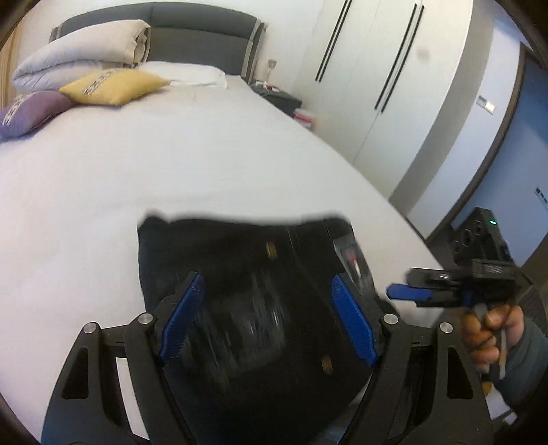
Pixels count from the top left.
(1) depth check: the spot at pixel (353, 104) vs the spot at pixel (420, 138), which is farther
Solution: The spot at pixel (353, 104), by depth.
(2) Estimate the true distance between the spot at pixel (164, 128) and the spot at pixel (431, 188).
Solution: That's roughly 1847 mm.
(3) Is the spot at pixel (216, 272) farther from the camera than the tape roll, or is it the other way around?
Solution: I don't see a tape roll.
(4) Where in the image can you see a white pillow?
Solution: (185, 74)
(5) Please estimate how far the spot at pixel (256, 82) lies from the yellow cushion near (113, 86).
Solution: Roughly 1707 mm.
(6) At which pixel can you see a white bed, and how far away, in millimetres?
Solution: (171, 171), 344 mm
